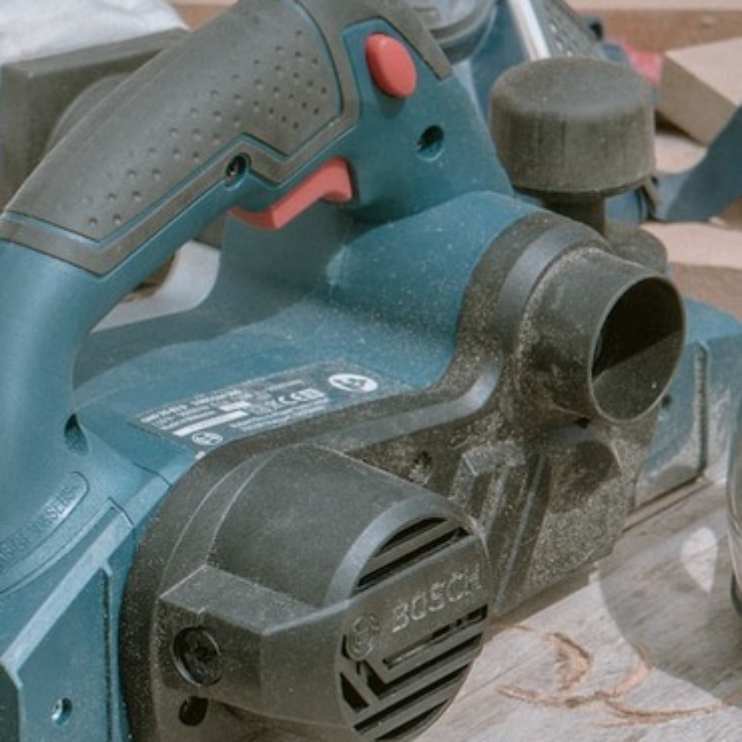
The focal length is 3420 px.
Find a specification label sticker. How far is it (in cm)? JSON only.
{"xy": [261, 404], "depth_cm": 93.3}
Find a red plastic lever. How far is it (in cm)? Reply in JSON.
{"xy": [305, 195], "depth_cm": 94.8}
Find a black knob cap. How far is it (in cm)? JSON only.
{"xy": [574, 131], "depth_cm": 98.6}
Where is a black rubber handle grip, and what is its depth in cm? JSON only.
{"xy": [211, 115], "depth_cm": 91.2}
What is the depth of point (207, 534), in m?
0.88
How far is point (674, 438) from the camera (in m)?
1.02
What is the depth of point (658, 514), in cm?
104.1
